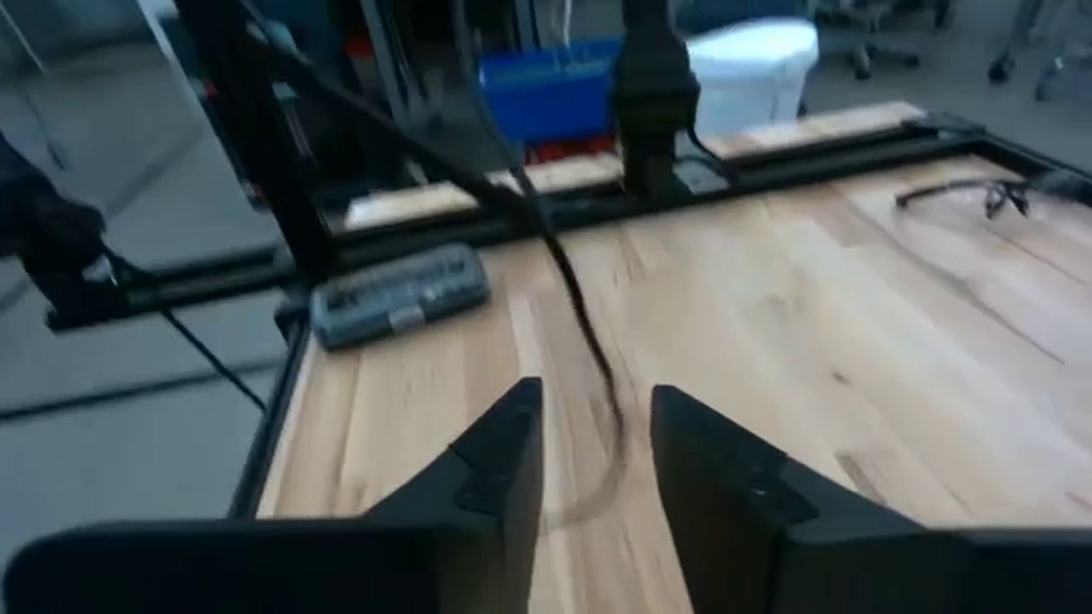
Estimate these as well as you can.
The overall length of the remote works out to 15.2 centimeters.
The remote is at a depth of 47.2 centimeters.
